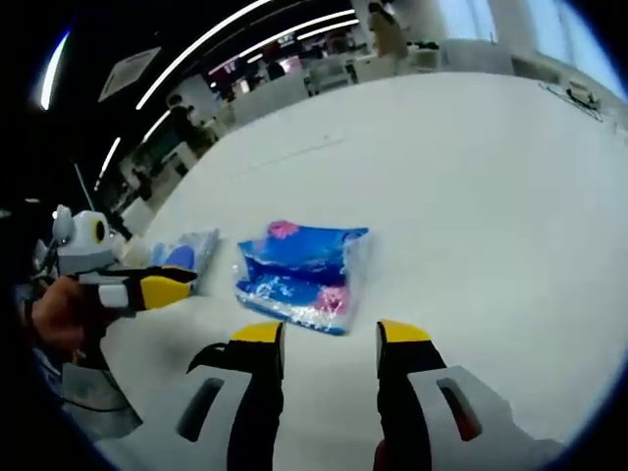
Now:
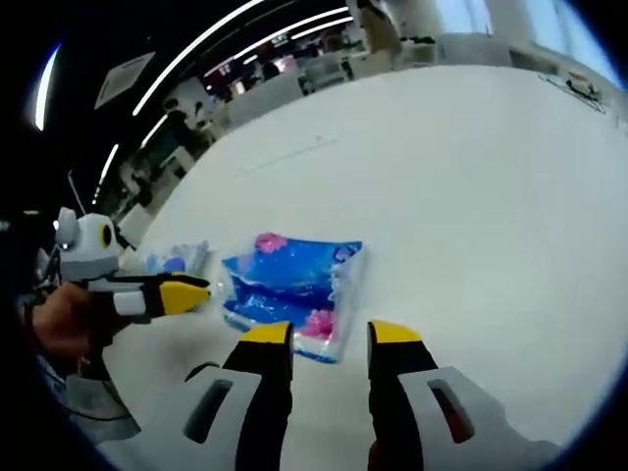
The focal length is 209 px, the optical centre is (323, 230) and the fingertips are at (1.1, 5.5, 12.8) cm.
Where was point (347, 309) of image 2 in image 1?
[357, 280]
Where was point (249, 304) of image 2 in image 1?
[262, 284]
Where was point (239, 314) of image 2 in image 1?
[251, 294]
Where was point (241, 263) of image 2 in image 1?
[256, 246]
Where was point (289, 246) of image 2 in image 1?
[301, 232]
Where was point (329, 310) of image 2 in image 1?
[339, 285]
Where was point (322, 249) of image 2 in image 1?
[332, 234]
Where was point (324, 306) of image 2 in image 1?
[334, 282]
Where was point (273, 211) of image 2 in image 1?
[283, 202]
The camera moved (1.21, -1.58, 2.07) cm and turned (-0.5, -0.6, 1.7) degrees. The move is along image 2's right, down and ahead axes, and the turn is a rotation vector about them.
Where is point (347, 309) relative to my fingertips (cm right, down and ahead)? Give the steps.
In image 1: (357, 280)
Lens distortion: too large to triangulate
Estimated depth ≈ 15.5 cm
Right of the camera ≈ 1.9 cm
Down from the camera ≈ 6.3 cm
Offset = (right, down, depth) - fingertips = (1.9, 6.3, 15.5) - (1.1, 5.5, 12.8) = (0.8, 0.8, 2.7) cm
Between the fingers? no
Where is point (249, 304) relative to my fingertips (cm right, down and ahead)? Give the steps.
In image 1: (262, 284)
Lens distortion: too large to triangulate
Estimated depth ≈ 18.1 cm
Right of the camera ≈ -7.0 cm
Down from the camera ≈ 7.1 cm
Offset = (right, down, depth) - fingertips = (-7.0, 7.1, 18.1) - (1.1, 5.5, 12.8) = (-8.1, 1.6, 5.3) cm
Between the fingers? no
